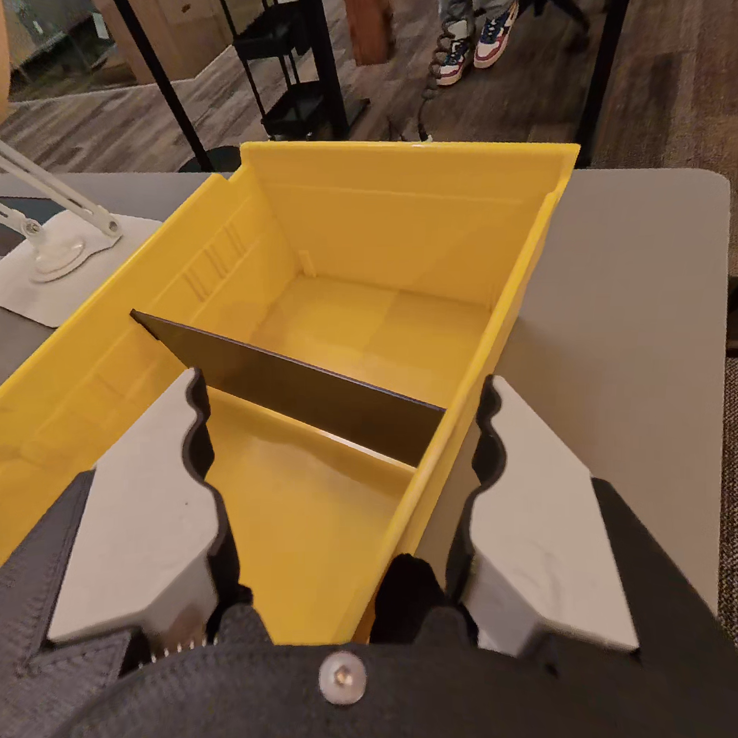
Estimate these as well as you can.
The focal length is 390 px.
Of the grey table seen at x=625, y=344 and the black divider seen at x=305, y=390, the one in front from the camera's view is the black divider.
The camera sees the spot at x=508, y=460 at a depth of 0.091 metres.
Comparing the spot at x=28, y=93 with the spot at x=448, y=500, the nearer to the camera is the spot at x=448, y=500.
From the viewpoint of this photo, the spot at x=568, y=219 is 0.324 metres away.
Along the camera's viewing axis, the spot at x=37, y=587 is 0.056 metres out.
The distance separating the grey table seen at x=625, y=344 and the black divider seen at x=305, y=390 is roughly 0.194 metres.
